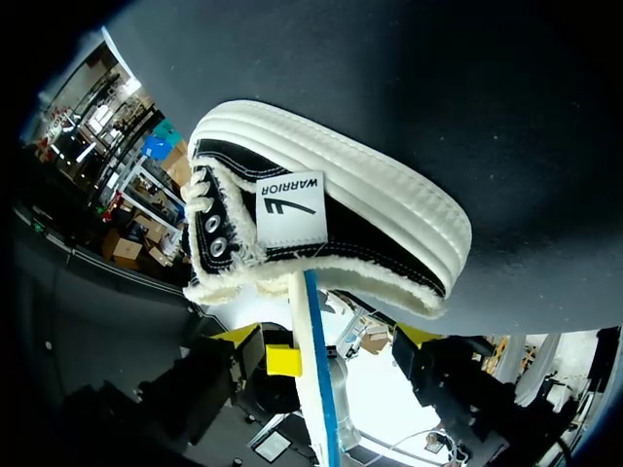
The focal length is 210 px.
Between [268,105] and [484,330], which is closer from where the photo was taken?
[268,105]

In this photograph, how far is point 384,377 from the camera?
2.683 m

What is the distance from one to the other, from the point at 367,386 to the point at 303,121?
352.9 centimetres

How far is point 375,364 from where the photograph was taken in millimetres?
2782

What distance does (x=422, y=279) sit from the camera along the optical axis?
8.4 cm

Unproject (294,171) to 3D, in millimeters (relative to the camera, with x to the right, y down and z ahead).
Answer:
(-15, -38, 96)

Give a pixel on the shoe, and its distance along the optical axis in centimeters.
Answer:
(331,229), 9.1 centimeters

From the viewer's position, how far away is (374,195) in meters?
0.087

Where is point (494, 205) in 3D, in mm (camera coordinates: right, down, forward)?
(76, -19, 67)

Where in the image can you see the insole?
(313, 390)

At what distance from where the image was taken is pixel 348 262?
0.086 metres

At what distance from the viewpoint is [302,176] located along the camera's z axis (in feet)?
0.302

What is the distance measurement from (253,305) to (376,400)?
8.924 ft

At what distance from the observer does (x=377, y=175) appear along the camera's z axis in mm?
89

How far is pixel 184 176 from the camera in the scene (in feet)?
2.182

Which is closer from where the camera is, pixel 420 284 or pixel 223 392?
pixel 223 392

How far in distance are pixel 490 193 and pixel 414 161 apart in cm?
3.9

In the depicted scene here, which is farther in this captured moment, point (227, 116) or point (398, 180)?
point (227, 116)

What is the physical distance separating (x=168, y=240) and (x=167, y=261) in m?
0.334
